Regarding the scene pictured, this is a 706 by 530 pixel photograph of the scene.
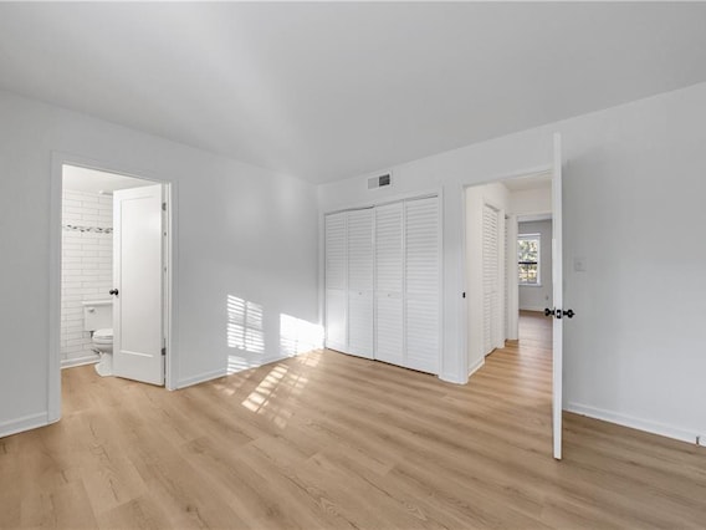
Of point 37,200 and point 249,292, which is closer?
point 37,200

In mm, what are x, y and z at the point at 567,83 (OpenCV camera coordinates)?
(1481, -1247, 2138)

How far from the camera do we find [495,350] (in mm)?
4593

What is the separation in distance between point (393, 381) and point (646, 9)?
3246 millimetres

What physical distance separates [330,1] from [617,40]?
1601 millimetres

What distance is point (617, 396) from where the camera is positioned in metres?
2.43

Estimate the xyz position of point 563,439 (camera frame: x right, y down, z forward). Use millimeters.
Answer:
(1495, 1236, 2197)

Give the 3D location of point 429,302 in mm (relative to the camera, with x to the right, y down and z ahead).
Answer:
(870, 428, 3532)

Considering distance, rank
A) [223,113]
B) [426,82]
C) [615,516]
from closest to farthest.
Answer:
[615,516] → [426,82] → [223,113]

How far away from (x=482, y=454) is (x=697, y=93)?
9.41 ft

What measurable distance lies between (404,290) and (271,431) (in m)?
2.09

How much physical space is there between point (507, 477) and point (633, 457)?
91 cm

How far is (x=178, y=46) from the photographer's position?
1794mm

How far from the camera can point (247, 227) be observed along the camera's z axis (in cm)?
380

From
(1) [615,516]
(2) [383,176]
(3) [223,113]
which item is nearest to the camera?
(1) [615,516]

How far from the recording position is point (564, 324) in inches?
107

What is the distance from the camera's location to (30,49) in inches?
72.7

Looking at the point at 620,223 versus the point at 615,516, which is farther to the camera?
the point at 620,223

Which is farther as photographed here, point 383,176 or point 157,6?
point 383,176

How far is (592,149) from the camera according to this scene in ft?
8.31

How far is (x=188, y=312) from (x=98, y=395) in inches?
41.7

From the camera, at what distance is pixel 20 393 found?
7.71ft

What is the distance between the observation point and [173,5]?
151 cm
